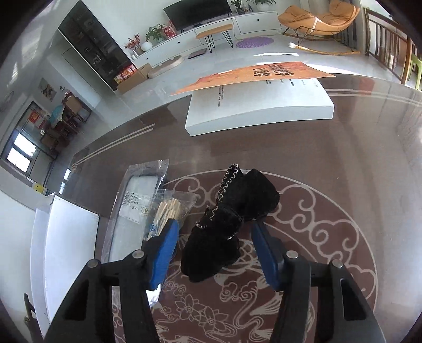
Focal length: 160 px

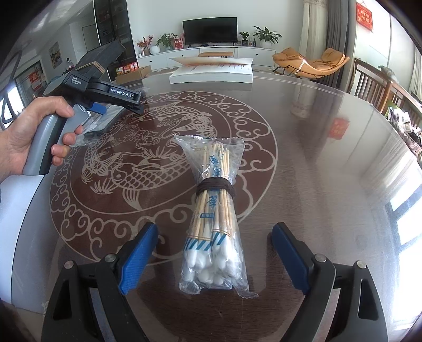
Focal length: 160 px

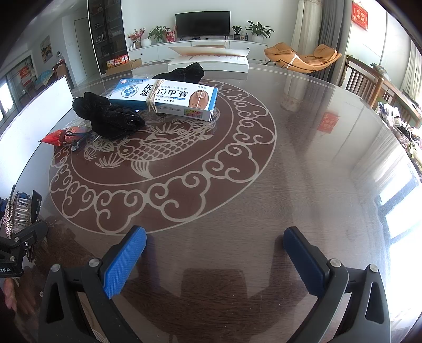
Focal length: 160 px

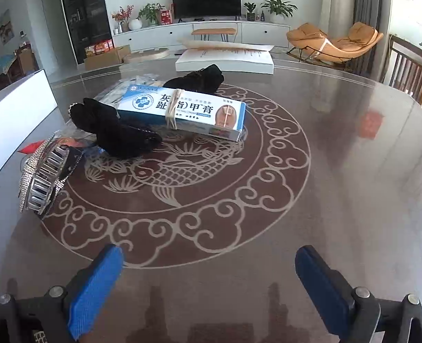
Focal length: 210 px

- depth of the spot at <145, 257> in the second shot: 8.7 centimetres
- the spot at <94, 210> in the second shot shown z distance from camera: 13.8 centimetres
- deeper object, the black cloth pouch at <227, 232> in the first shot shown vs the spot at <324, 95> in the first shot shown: the spot at <324, 95> in the first shot shown
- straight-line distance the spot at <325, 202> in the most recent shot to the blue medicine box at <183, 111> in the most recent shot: 17.1 centimetres
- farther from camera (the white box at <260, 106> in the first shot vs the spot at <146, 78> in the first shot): the spot at <146, 78> in the first shot
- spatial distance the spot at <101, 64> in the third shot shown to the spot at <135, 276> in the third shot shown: 385.4 centimetres
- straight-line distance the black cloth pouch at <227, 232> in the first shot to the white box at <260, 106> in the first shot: 15.6 centimetres
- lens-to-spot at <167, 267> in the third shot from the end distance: 10.6 centimetres
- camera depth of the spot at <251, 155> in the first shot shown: 18.7 centimetres
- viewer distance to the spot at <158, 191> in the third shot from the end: 15.0 centimetres
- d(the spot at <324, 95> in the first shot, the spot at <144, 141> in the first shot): 31.2 centimetres
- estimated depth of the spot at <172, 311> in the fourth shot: 11.8 centimetres
